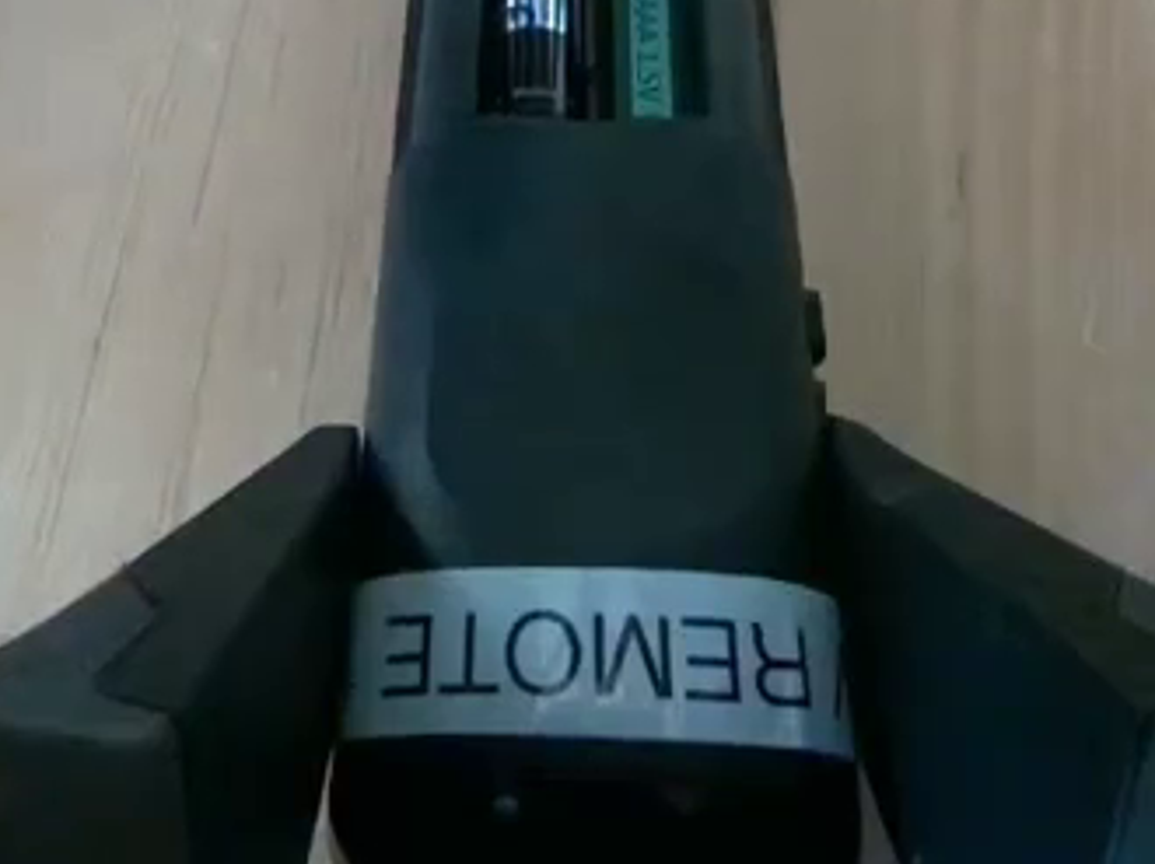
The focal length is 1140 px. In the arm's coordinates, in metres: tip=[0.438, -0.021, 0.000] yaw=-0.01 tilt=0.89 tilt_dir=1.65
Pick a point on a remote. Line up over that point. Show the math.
Remote: pixel (596, 204)
Spot straight below the gripper: (574, 479)
Offset right in the image ≈ 0.003 m
Offset up in the image ≈ 0.019 m
Image right, in the arm's axes = (cos(yaw), sin(yaw)) = (cos(-0.01), sin(-0.01)) = (1.000, -0.010)
Image up, in the arm's axes = (-sin(yaw), cos(yaw)) = (0.010, 1.000)
Move = offset right × image right + offset up × image up = 0.003 × (1.000, -0.010) + 0.019 × (0.010, 1.000) = (0.003, 0.019) m
New position = tip + move = (0.438, -0.021) + (0.003, 0.019) = (0.441, -0.002) m
Length of the move = √(0.003² + 0.019²) = 0.019 m
Lined up before the move (within 0.02 m)? 0.019 < 0.02, so yes
